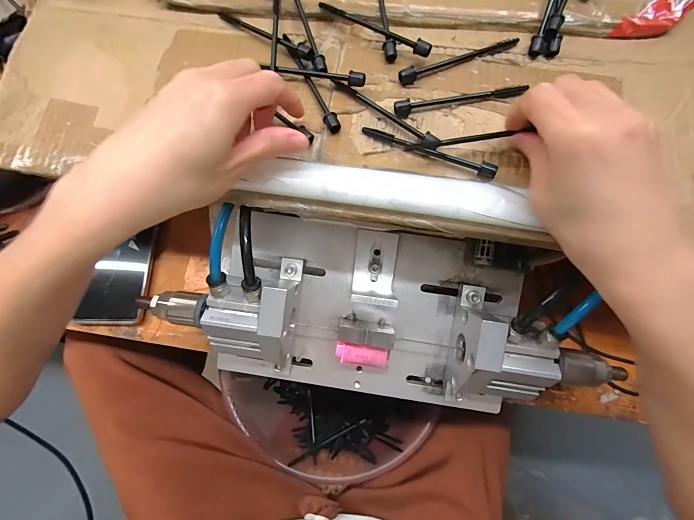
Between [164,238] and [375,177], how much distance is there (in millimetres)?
279

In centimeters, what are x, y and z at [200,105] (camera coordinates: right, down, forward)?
(-7.5, -7.9, 16.6)

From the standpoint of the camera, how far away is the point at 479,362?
0.801 ft

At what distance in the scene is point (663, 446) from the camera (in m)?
0.205

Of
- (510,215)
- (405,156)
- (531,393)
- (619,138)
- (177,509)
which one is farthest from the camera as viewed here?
(177,509)

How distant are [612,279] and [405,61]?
212 mm

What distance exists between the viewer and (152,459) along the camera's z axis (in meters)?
0.399

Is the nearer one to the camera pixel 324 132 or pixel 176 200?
pixel 176 200

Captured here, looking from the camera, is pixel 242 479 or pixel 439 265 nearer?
pixel 439 265

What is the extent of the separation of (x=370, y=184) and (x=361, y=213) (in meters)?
0.021

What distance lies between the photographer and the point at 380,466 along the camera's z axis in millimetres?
467

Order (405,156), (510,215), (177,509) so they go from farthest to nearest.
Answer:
1. (177,509)
2. (405,156)
3. (510,215)

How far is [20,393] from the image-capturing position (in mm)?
218

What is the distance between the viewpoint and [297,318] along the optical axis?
1.030 feet

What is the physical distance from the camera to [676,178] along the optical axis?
0.750 feet

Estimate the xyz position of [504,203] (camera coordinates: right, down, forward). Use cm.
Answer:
(10.2, -3.7, 21.3)

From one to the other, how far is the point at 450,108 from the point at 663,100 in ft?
0.507

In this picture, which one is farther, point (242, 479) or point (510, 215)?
point (242, 479)

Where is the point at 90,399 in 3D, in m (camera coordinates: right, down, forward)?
(-0.316, 0.172, 0.402)

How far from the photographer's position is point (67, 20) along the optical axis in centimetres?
28.5

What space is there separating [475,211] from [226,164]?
158 millimetres

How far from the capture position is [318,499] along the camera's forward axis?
370mm

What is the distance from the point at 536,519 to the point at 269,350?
0.675 m
